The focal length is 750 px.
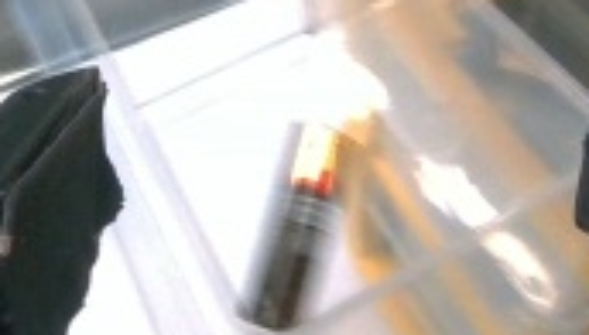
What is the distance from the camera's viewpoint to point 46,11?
0.159m

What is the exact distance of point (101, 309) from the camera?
0.431 metres

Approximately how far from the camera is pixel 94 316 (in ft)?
1.408

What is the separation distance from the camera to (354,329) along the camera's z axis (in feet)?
0.404

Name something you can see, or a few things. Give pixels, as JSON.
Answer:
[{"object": "slightly blurred battery", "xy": [299, 227]}]

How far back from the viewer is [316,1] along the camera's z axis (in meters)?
0.222
